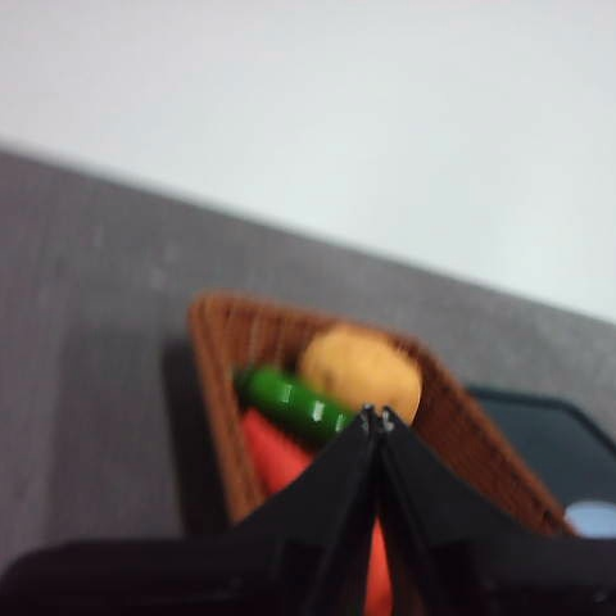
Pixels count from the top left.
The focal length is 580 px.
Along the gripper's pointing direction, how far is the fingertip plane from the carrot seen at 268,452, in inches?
6.4
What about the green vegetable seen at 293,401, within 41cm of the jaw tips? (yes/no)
yes
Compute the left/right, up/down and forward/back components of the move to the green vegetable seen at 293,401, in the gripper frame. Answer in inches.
2.1 to the left / 4.2 down / 8.3 forward
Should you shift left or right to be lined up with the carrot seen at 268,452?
left
